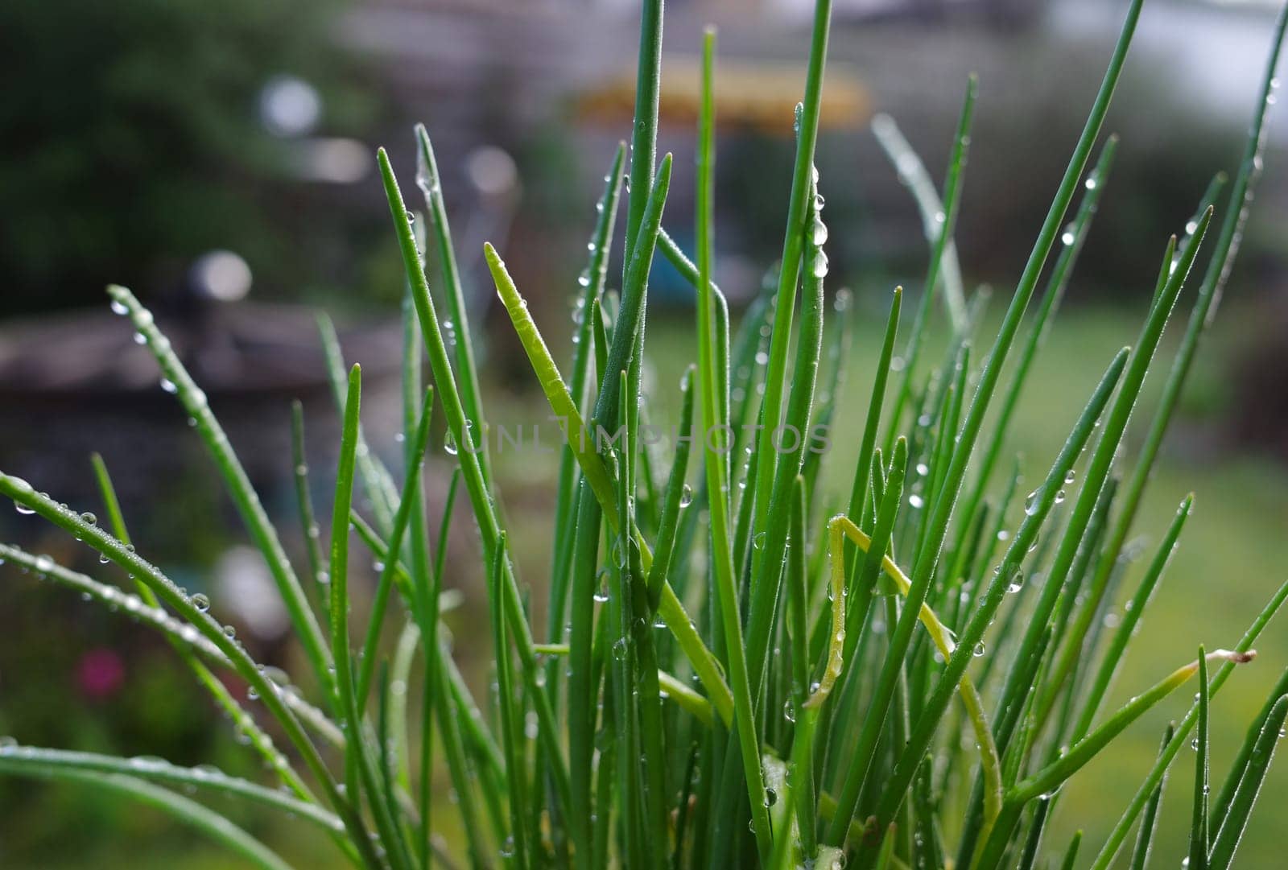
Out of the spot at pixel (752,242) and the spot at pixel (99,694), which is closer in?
The spot at pixel (99,694) is nearer.

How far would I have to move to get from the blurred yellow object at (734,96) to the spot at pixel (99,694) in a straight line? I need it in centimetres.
About 294 cm apart.

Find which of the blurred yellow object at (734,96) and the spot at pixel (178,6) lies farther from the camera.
The blurred yellow object at (734,96) sits farther back.

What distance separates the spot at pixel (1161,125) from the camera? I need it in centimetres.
505 cm, roughly.

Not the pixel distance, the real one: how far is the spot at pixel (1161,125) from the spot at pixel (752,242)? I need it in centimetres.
~142 cm

